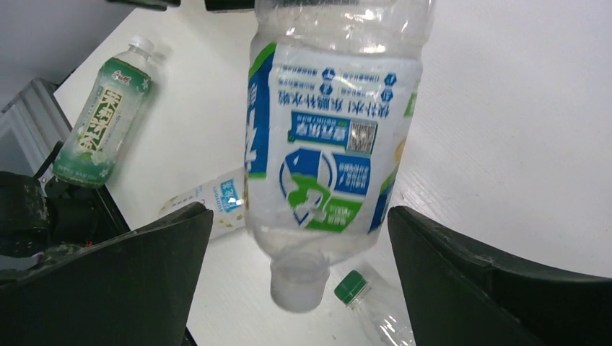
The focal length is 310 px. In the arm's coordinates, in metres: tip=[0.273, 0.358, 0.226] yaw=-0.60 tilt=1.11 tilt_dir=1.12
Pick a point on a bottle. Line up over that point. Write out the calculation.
Bottle: at (84, 163)
Going straight down, the gripper lands at: (298, 209)
Offset right in the picture ≈ -0.347 m
Offset up in the picture ≈ 0.082 m
Picture right, in the arm's axes = (cos(yaw), sin(yaw)) = (cos(-0.60), sin(-0.60)) = (0.825, -0.565)
Picture up, in the arm's axes = (-sin(yaw), cos(yaw)) = (0.565, 0.825)
Move = offset right · picture right + offset up · picture up = -0.347 · (0.825, -0.565) + 0.082 · (0.565, 0.825) = (-0.240, 0.264) m
Goal = tip + move = (0.273, 0.358) + (-0.240, 0.264) = (0.033, 0.622) m
Distance to move = √((-0.240)² + 0.264²) = 0.357 m
Lined up before the move (within 0.02 m)? 0.357 ≥ 0.02, so no
